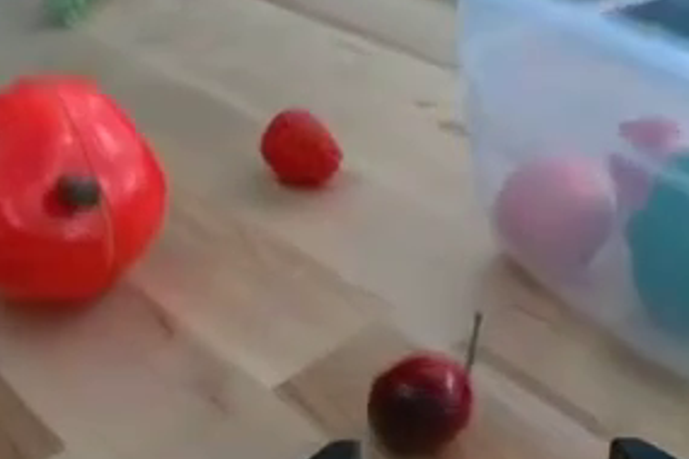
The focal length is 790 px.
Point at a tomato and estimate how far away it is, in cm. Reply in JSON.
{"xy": [44, 179], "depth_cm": 18.9}
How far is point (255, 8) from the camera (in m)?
0.403
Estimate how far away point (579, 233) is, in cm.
19.2
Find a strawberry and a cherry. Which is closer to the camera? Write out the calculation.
Strawberry: at (300, 153), depth ≈ 25.8 cm
Cherry: at (419, 394), depth ≈ 16.8 cm
Compare the depths: 16.8 < 25.8
Closer to the camera: cherry
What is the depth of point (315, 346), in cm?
20.7
